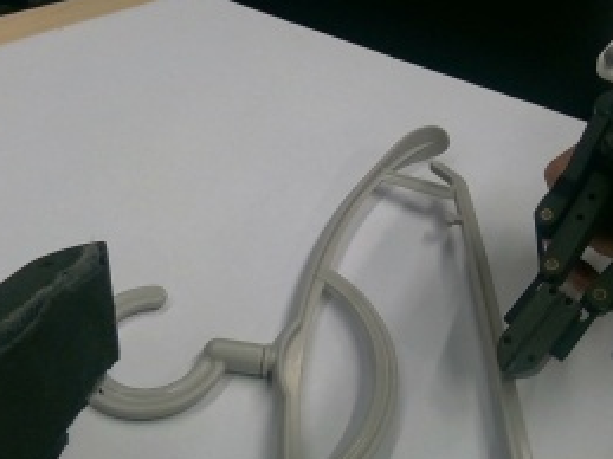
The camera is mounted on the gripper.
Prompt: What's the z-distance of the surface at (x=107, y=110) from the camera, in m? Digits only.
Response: 0.37

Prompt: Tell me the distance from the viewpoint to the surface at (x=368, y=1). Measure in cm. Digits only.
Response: 88

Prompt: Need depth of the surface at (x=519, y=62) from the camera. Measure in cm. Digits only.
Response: 74

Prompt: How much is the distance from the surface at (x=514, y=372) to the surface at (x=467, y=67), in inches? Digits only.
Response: 27

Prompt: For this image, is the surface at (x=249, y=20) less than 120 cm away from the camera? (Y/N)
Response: Y

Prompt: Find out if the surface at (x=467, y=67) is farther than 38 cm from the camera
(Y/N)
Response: Y

